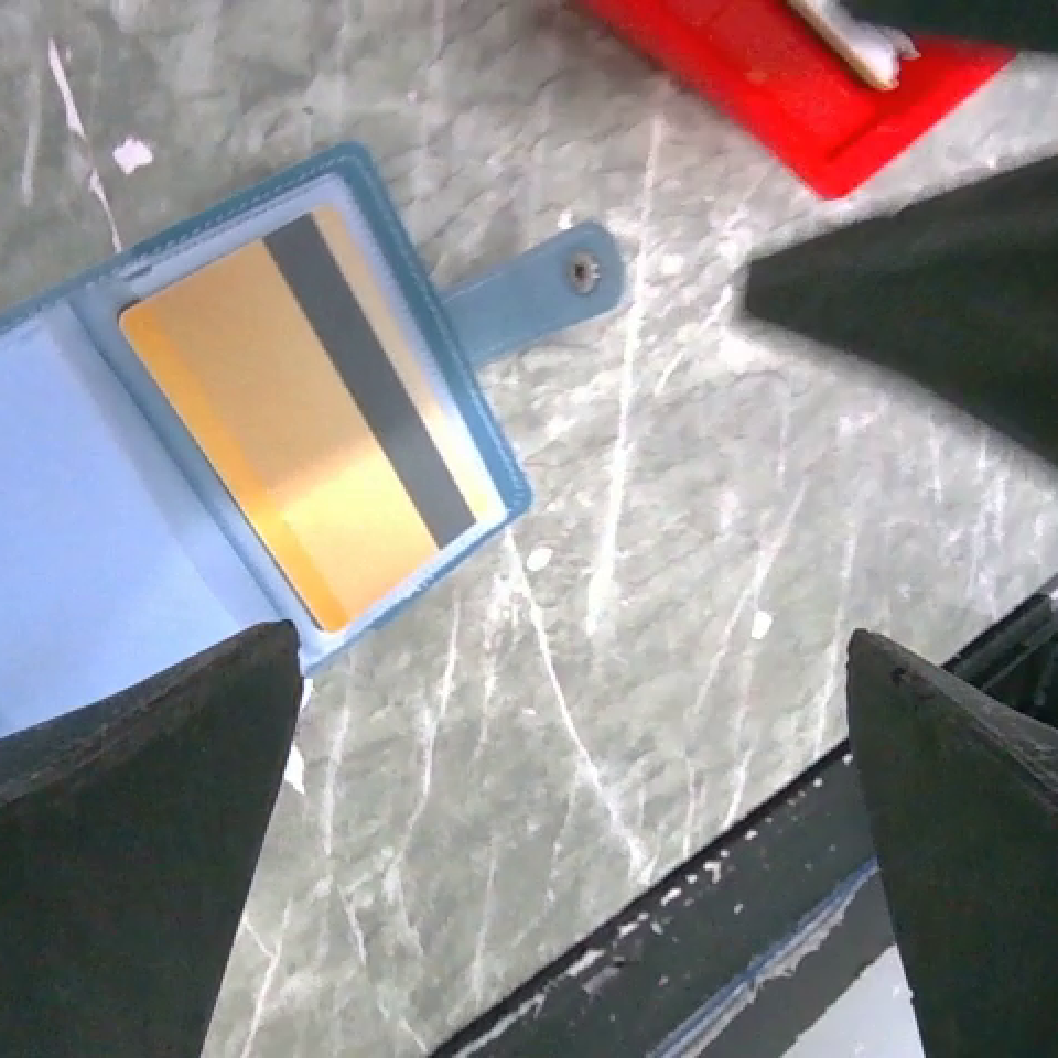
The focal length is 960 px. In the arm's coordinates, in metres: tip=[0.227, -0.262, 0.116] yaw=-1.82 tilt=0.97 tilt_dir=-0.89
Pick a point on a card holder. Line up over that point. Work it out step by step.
Card holder: pixel (192, 457)
Where the gripper would land: (308, 556)
Gap right in the image ≈ -0.025 m
Gap up in the image ≈ 0.025 m
Image right, in the arm's axes = (cos(yaw), sin(yaw)) = (cos(-1.82), sin(-1.82)) = (-0.247, -0.969)
Image up, in the arm's axes = (-sin(yaw), cos(yaw)) = (0.969, -0.247)
Move = gap right · image right + gap up · image up = -0.025 · (-0.247, -0.969) + 0.025 · (0.969, -0.247) = (0.030, 0.018) m
New position = tip + move = (0.227, -0.262) + (0.030, 0.018) = (0.257, -0.244) m
Distance to move = √(0.030² + 0.018²) = 0.035 m
Lined up already (within 0.02 m)? 0.035 ≥ 0.02, so no
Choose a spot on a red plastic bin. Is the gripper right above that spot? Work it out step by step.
Red plastic bin: pixel (737, 45)
Where the gripper would land: (308, 556)
Gap right in the image ≈ 0.106 m
Gap up in the image ≈ 0.127 m
Image right, in the arm's axes = (cos(yaw), sin(yaw)) = (cos(-1.82), sin(-1.82)) = (-0.247, -0.969)
Image up, in the arm's axes = (-sin(yaw), cos(yaw)) = (0.969, -0.247)
Move = gap right · image right + gap up · image up = 0.106 · (-0.247, -0.969) + 0.127 · (0.969, -0.247) = (0.097, -0.134) m
New position = tip + move = (0.227, -0.262) + (0.097, -0.134) = (0.324, -0.396) m
Distance to move = √(0.097² + (-0.134)²) = 0.165 m
Lined up (within 0.02 m)? 0.165 ≥ 0.02, so no
